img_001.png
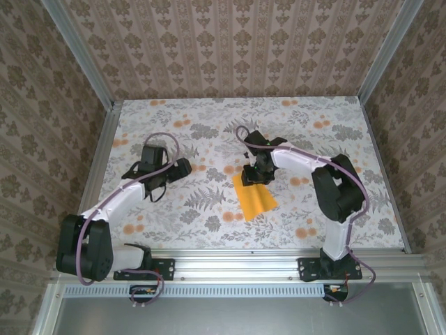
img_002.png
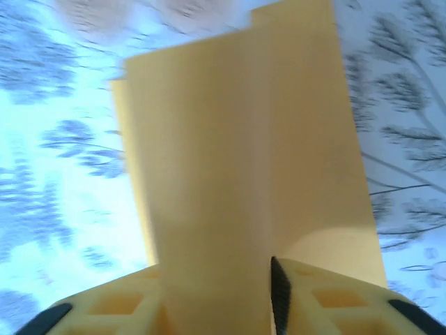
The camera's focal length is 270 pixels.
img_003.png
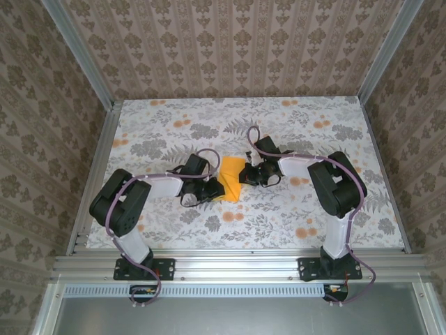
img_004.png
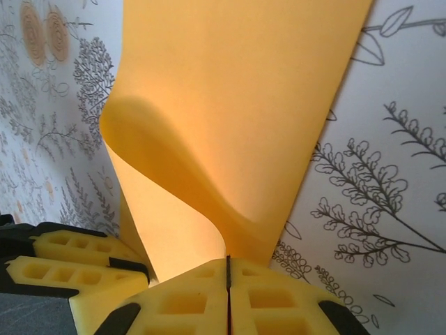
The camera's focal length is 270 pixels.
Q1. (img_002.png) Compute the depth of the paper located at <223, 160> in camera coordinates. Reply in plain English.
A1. I'd estimate 61 millimetres.

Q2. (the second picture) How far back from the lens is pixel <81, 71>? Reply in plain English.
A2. It's roughly 114 millimetres from the lens.

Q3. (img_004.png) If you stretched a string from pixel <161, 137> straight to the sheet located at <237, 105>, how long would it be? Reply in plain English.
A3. It comes to 37 millimetres.

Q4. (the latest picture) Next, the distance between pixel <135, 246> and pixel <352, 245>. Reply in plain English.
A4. Estimated: 126 millimetres.

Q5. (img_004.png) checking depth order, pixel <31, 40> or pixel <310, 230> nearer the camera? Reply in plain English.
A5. Pixel <310, 230> is closer to the camera.

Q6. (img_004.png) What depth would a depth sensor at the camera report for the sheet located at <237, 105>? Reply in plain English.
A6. Roughly 81 millimetres.

